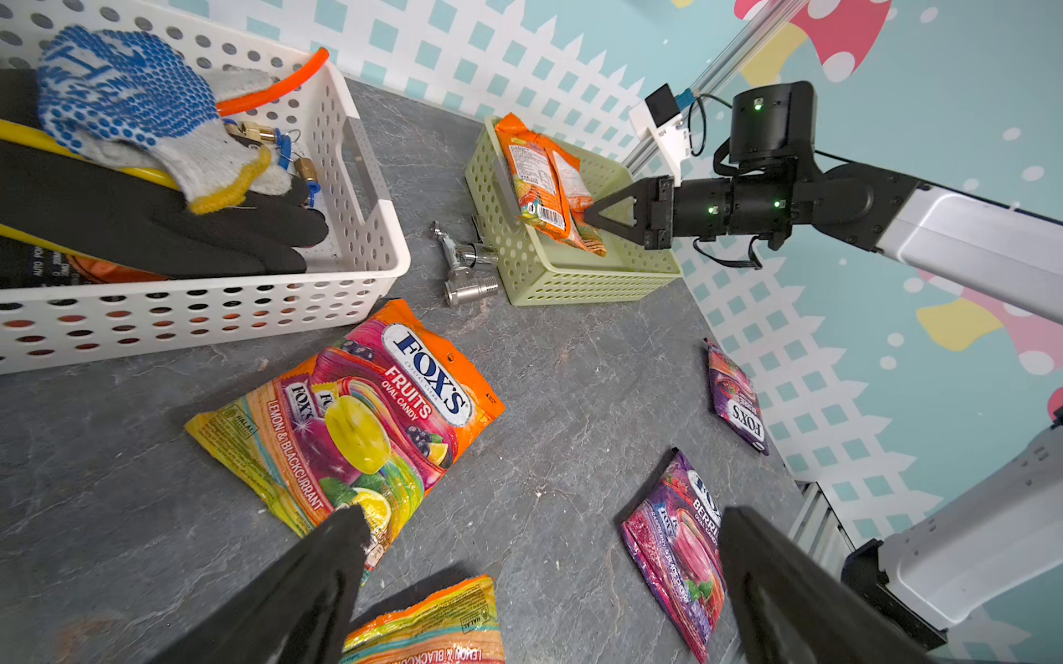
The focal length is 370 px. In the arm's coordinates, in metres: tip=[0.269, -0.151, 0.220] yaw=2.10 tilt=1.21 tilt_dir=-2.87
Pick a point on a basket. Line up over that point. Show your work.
Basket: at (101, 319)
Going straight down, the gripper lands at: (349, 592)
Gap right in the picture ≈ -0.158 m
Gap up in the picture ≈ 0.096 m
Picture right, in the arm's axes = (cos(yaw), sin(yaw)) = (cos(2.10), sin(2.10)) = (-0.505, 0.863)
Picture up, in the arm's axes = (-sin(yaw), cos(yaw)) = (-0.863, -0.505)
Move = gap right * picture right + gap up * picture up = -0.158 * (-0.505, 0.863) + 0.096 * (-0.863, -0.505) = (-0.003, -0.185) m
New position = tip + move = (0.269, -0.151) + (-0.003, -0.185) = (0.266, -0.336) m
Distance to move = sqrt((-0.003)^2 + (-0.185)^2) = 0.185 m
Lined up to begin with (within 0.02 m)? 0.185 >= 0.02, so no
